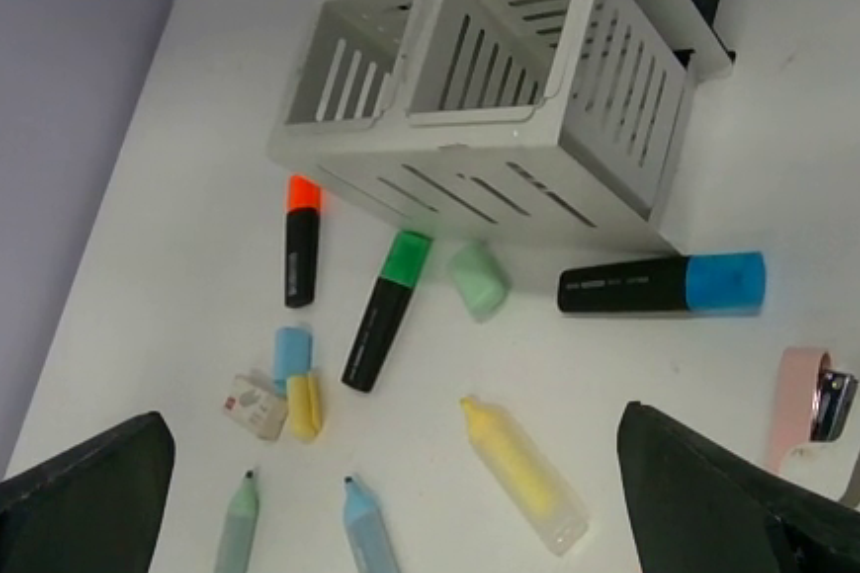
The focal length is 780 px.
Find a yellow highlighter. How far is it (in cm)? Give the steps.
Position in the image: (520, 477)
Edge pixels: (467, 397), (576, 540)
Span in the image = √((576 − 467)² + (540 − 397)²) = 180 px
Physical span ≈ 9.9 cm
Distance = focal length × physical span / span in the image = 780 × 9.9 / 180 = 42.9 cm
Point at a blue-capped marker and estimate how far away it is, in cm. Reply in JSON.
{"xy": [659, 283], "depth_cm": 37.8}
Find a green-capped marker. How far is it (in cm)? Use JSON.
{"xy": [384, 309], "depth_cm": 49.4}
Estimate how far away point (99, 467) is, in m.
0.117
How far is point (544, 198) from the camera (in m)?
0.362
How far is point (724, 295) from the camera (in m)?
0.357
